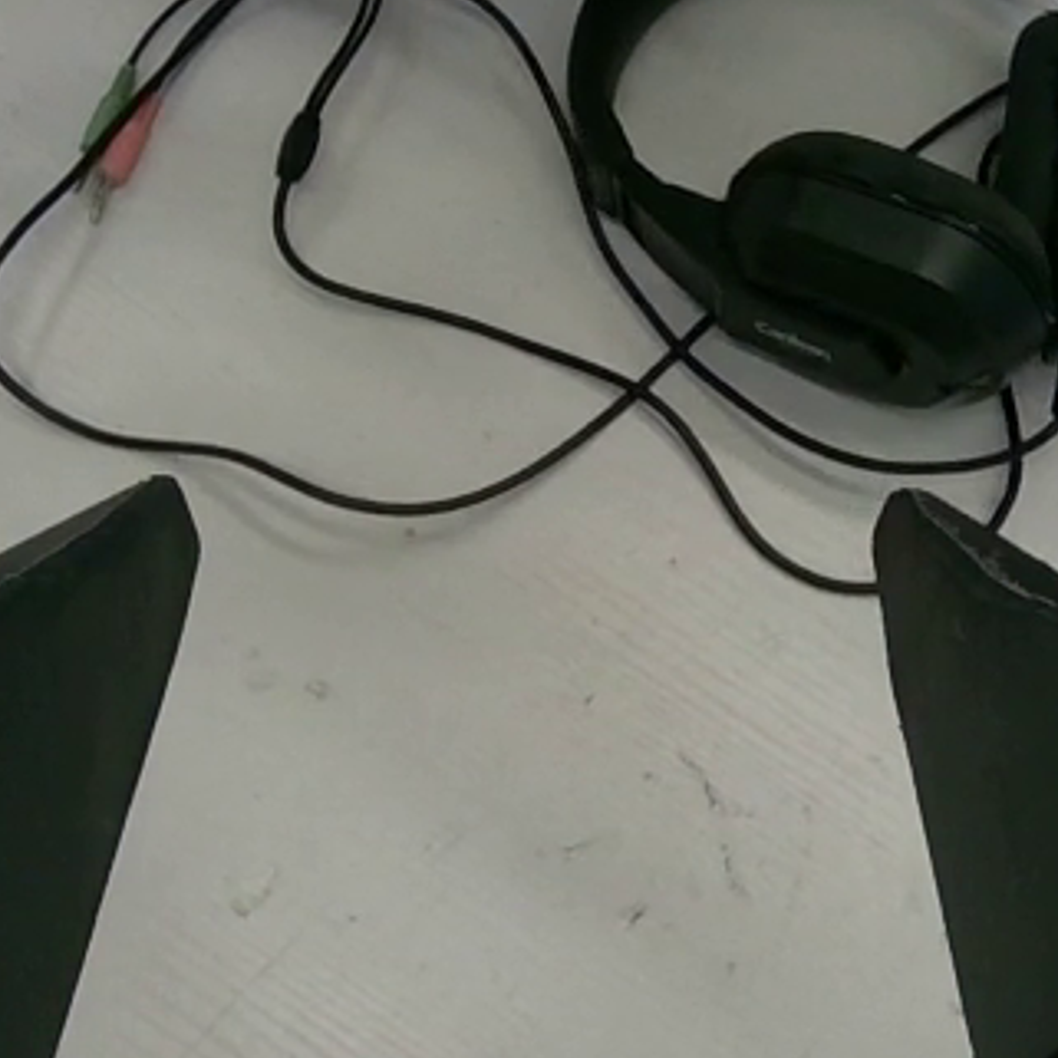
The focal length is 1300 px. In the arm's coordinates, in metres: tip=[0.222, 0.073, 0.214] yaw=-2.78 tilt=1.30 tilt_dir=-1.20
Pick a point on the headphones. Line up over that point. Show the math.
Headphones: at (917, 242)
Going straight down, the gripper lands at: (565, 753)
Gap right in the image ~ 0.082 m
Gap up in the image ~ 0.107 m
Image right, in the arm's axes = (cos(yaw), sin(yaw)) = (cos(-2.78), sin(-2.78)) = (-0.935, -0.354)
Image up, in the arm's axes = (-sin(yaw), cos(yaw)) = (0.354, -0.935)
Move = gap right * image right + gap up * image up = 0.082 * (-0.935, -0.354) + 0.107 * (0.354, -0.935) = (-0.039, -0.129) m
Target = tip + move = (0.222, 0.073) + (-0.039, -0.129) = (0.183, -0.056) m
Length of the move = sqrt((-0.039)**2 + (-0.129)**2) = 0.135 m
Lined up already (within 0.02 m)? 0.135 >= 0.02, so no
